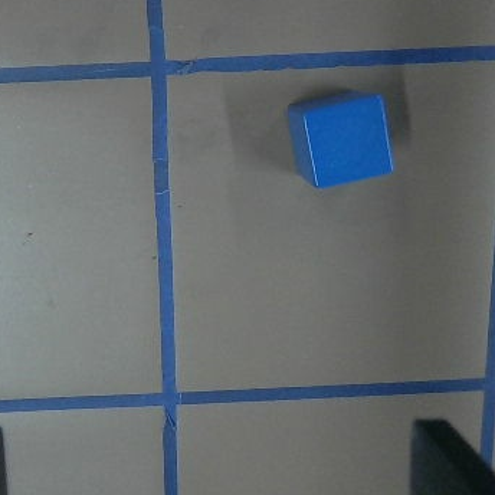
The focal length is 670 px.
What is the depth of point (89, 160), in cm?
45.9
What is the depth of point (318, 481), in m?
0.510
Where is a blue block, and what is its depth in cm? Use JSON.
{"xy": [341, 143], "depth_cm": 40.7}
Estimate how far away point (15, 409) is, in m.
0.495
